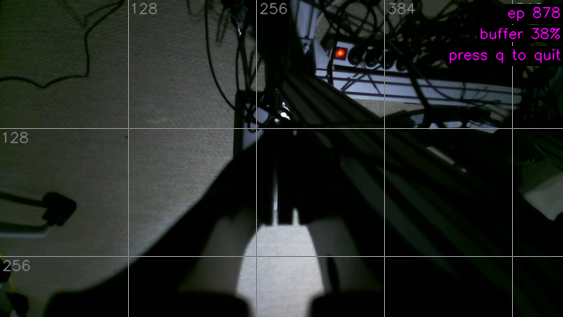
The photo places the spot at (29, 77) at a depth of 22.0 inches.
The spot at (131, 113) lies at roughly 24.7 inches from the camera.
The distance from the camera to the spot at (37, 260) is 31.1 inches.
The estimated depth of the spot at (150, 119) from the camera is 25.3 inches.
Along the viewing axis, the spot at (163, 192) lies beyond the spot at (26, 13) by 9.3 inches.
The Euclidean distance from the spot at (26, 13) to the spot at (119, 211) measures 21.5 inches.
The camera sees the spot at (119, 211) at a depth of 29.6 inches.
